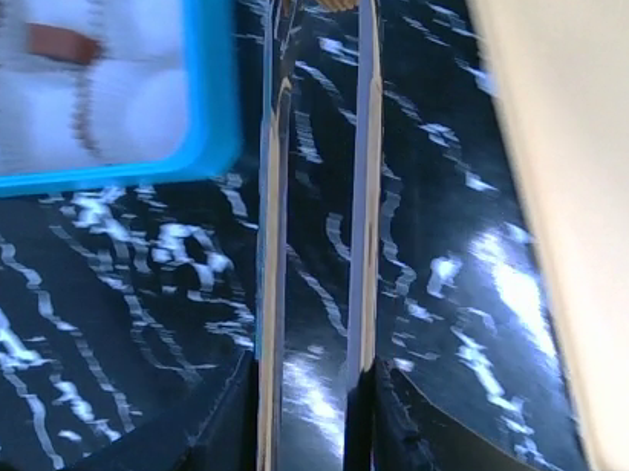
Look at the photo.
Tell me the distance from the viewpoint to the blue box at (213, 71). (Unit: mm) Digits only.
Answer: 297
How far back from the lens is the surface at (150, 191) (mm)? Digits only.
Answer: 344
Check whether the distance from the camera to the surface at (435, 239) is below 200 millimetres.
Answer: No.
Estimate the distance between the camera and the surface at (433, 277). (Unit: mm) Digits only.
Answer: 313
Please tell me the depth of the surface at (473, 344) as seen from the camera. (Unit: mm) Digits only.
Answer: 310
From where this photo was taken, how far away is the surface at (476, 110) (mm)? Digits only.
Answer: 307
